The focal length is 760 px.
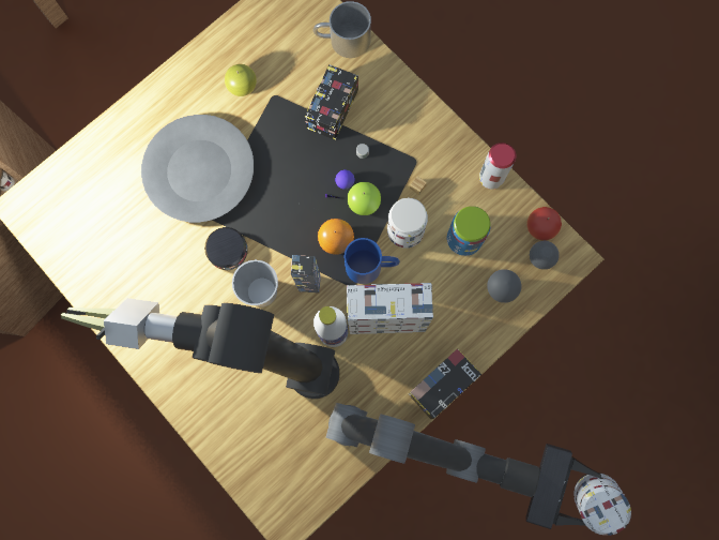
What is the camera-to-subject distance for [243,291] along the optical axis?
4.954 feet

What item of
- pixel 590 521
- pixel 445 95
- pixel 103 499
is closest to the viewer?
pixel 590 521

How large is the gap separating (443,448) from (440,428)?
90.9 centimetres

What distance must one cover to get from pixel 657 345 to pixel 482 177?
1005 millimetres

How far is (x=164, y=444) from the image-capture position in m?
2.193

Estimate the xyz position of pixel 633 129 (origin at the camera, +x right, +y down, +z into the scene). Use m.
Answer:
(0.855, -0.439, 2.379)

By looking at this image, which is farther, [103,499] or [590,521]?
[103,499]

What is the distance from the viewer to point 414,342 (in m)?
1.523

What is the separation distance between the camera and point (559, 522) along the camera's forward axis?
1.373 meters

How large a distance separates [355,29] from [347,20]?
1.03 inches

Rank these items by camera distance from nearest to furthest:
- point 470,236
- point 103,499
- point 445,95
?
point 470,236, point 103,499, point 445,95

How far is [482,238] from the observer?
144.4 centimetres

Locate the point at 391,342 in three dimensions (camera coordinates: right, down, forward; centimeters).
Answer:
(6.3, 14.5, 152.3)

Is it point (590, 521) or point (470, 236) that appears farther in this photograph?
point (470, 236)

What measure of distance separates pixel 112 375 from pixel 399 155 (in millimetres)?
1176

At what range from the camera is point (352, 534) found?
7.005 ft

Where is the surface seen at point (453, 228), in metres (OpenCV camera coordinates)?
(0.181, -0.080, 1.465)

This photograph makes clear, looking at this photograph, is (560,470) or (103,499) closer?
(560,470)

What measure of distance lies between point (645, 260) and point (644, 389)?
38.3cm

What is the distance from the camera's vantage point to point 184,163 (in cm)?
160.3

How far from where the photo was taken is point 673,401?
220.3cm

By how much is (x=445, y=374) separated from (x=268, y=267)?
0.398 metres

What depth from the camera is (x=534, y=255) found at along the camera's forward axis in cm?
151.0
